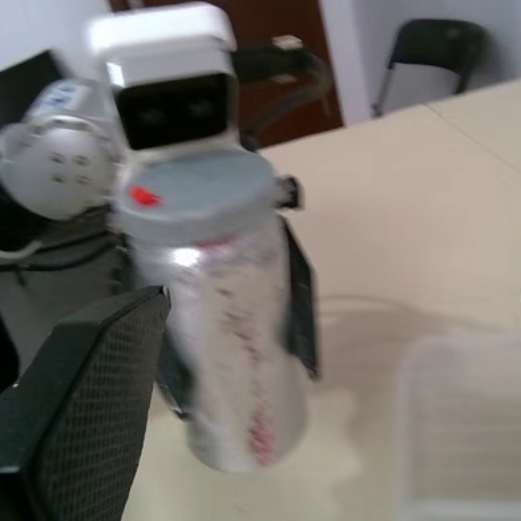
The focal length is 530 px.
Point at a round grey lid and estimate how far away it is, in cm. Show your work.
Pixel: (211, 196)
Opposite edges: (118, 218), (274, 179)
Size in pixels = sqrt((274 - 118)^2 + (218 - 179)^2) = 161 px
Actual size: about 4.9 cm
Distance = focal length * actual size / size in pixels = 530 * 4.9 / 161 = 16.1 cm
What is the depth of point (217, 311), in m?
0.163
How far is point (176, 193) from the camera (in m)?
0.161
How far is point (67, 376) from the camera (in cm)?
6.4
